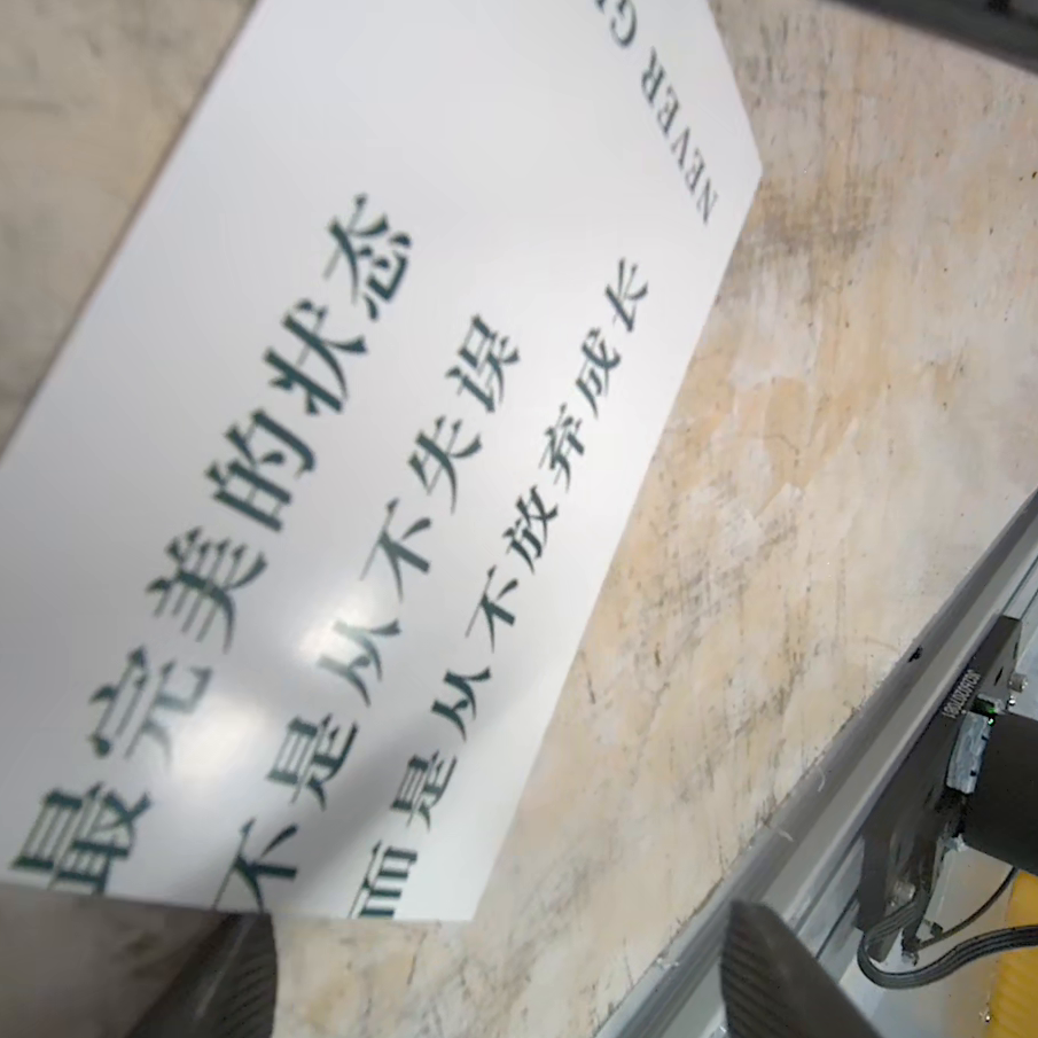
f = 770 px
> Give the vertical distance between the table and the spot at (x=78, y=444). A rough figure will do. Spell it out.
Zero millimetres.
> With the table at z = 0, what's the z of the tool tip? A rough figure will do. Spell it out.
Twenty-five millimetres.
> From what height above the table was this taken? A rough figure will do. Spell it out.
Seventy-nine millimetres.
